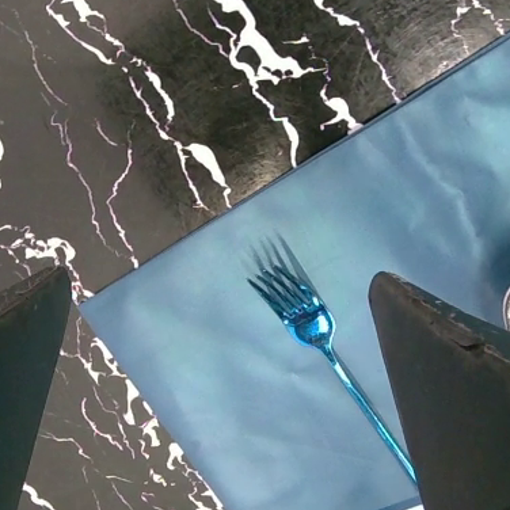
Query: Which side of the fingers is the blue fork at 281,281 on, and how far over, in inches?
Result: right by 1
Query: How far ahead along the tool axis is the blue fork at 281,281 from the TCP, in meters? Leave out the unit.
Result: 0.07
